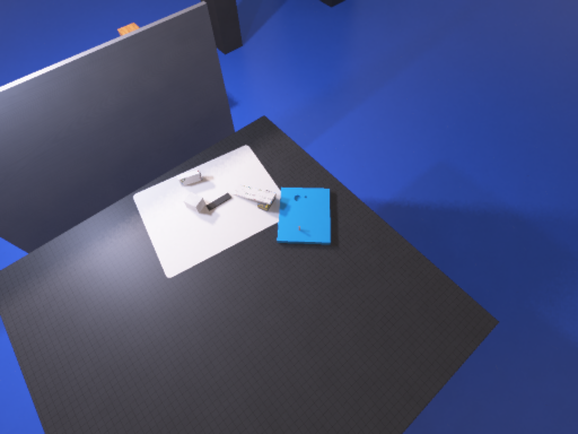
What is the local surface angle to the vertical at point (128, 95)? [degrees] Approximately 0°.
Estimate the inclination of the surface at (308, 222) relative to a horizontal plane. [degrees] Approximately 0°.
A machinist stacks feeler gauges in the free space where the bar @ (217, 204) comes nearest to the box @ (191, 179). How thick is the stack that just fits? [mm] Approximately 103 millimetres.
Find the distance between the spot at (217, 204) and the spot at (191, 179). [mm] Approximately 135 millimetres.
